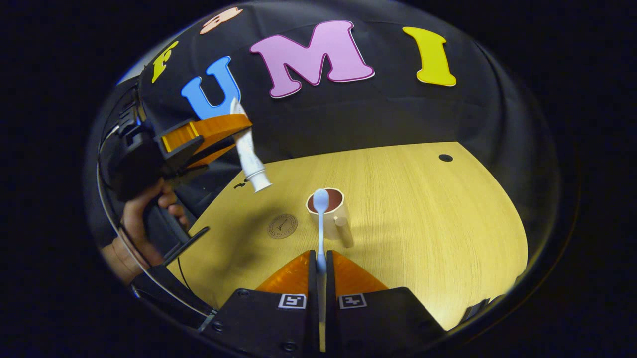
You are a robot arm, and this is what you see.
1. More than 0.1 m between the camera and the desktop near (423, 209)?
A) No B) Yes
B) Yes
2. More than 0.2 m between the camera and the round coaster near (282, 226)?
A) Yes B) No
A) Yes
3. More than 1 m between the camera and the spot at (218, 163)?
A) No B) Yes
A) No
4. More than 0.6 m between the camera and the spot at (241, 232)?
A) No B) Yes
A) No
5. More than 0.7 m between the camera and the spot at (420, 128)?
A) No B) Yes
A) No
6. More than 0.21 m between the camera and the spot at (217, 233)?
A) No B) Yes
B) Yes
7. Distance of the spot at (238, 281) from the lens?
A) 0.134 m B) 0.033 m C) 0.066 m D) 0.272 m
D) 0.272 m
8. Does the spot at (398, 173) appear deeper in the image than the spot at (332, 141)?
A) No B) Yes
A) No
